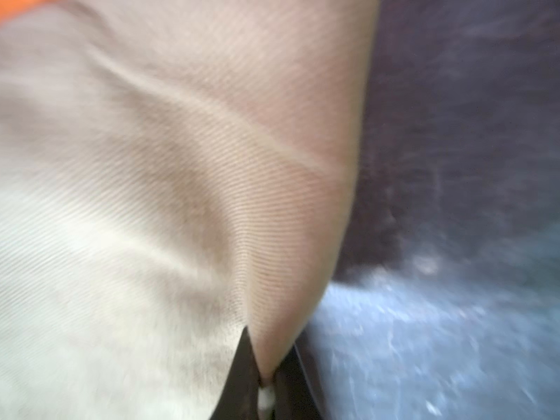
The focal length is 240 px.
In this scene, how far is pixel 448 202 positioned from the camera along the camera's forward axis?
8.8 centimetres

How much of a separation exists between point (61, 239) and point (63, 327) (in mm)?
46

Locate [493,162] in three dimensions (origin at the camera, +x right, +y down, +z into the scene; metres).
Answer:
(0.068, -0.014, 0.080)

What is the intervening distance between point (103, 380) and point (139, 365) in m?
0.024

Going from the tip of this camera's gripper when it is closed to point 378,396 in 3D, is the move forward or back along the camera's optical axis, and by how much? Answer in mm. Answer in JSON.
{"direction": "forward", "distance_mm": 30}

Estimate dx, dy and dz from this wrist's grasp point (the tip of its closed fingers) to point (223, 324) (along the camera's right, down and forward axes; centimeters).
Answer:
(-2.1, 0.0, 1.3)

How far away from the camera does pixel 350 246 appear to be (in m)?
0.104

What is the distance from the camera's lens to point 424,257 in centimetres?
9.6

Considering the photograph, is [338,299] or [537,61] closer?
[537,61]

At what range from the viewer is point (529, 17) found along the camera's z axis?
6.8 cm

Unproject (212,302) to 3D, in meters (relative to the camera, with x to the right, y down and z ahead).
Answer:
(-0.031, 0.039, 0.105)

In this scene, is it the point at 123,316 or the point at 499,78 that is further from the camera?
the point at 123,316

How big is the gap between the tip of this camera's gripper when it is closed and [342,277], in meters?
0.043

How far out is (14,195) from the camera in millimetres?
83

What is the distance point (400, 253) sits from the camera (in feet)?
0.323

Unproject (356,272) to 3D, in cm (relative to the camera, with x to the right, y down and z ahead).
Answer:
(3.4, 2.6, 10.7)

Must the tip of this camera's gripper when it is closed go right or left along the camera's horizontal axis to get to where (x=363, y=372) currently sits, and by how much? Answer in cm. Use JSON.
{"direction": "right", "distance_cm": 4.8}

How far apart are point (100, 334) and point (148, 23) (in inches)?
4.61

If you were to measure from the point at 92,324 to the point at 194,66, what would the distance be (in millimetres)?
110

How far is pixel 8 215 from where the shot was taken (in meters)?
0.086

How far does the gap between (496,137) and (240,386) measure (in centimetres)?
10.4

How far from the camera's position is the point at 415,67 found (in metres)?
0.078

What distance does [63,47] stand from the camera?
7.4 centimetres

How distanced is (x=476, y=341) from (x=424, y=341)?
1.8 centimetres

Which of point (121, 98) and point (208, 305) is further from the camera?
point (208, 305)
